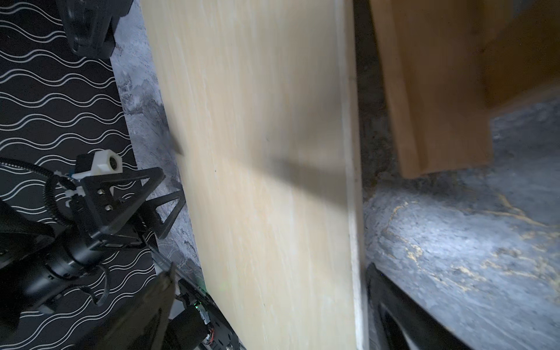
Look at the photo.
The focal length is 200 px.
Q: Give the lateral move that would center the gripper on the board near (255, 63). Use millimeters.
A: 11 mm to the left
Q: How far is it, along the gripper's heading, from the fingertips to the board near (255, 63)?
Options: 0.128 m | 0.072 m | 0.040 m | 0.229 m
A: 0.072 m
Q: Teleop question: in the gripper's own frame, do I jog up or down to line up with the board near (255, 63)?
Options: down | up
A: up
